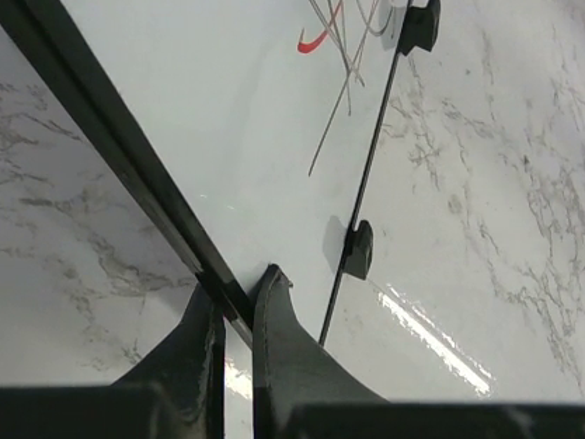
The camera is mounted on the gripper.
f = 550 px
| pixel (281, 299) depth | 13 centimetres |
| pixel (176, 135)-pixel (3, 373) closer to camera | pixel (176, 135) |
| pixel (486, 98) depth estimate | 38 centimetres |
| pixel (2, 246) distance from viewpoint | 18 centimetres |
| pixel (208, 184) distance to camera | 12 centimetres |
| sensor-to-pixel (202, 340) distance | 10 centimetres |
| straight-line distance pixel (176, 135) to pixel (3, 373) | 12 centimetres |
